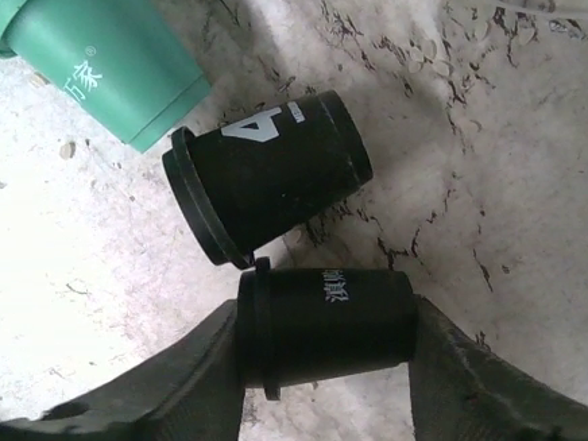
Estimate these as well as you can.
What's the camera's distance to the surface at (x=455, y=99)? A rough figure will do.
Answer: 0.13 m
Which is closer: the surface at (x=128, y=181), the surface at (x=265, y=314)?
Answer: The surface at (x=265, y=314)
What's the range from the camera to the surface at (x=417, y=394)? A rough figure will do.
Answer: 0.13 m
What's the camera depth reading for the surface at (x=482, y=99)? A rough figure will do.
Answer: 0.13 m
I need to know which of the surface at (x=169, y=223) and the surface at (x=96, y=99) is farther from the camera.
Answer: The surface at (x=169, y=223)
The surface at (x=169, y=223) is how far from the surface at (x=265, y=314)? A rough figure will do.
Answer: 0.05 m
Say how far the surface at (x=455, y=99) is from the surface at (x=128, y=181). A rough figure will do.
Answer: 0.09 m
Using depth, how far is the surface at (x=482, y=99) from the surface at (x=417, y=394)? A rough figure will do.
Answer: 0.08 m
